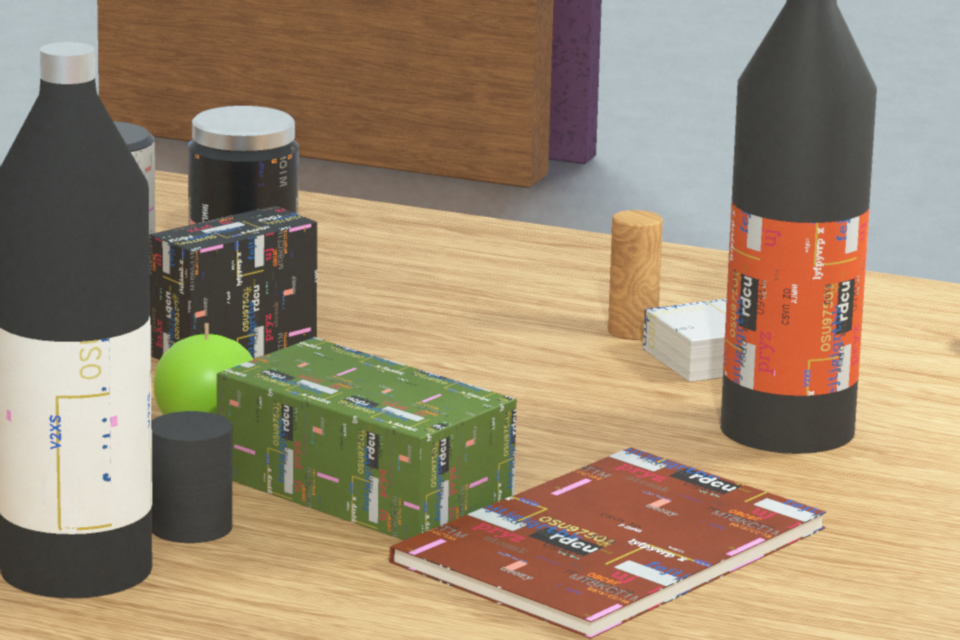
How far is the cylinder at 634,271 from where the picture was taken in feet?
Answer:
7.7ft
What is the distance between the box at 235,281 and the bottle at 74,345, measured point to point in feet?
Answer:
1.4ft
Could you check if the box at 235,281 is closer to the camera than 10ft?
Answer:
yes
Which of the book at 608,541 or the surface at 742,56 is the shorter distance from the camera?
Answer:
the book at 608,541
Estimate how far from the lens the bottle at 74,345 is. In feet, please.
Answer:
6.1ft
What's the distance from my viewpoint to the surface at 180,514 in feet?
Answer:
6.5ft
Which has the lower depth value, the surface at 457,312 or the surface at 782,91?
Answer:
the surface at 782,91
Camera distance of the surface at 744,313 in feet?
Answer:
7.0ft
